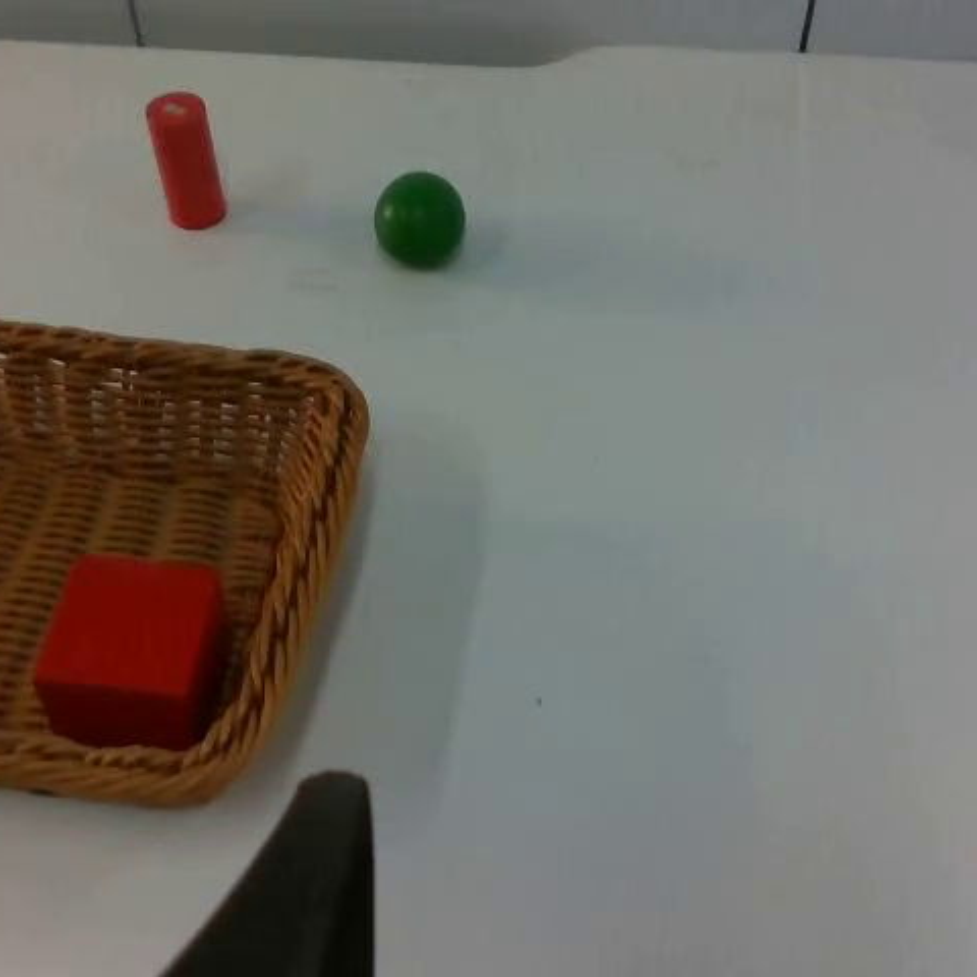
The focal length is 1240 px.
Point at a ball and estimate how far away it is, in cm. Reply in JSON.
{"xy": [422, 216], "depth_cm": 57.9}
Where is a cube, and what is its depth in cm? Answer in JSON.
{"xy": [133, 648], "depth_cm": 38.8}
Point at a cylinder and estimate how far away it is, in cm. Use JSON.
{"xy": [186, 161], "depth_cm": 60.6}
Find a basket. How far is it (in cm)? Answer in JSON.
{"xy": [310, 534], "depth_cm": 42.7}
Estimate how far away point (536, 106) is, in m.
0.700
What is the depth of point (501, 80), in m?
0.718
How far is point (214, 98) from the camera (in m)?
0.715
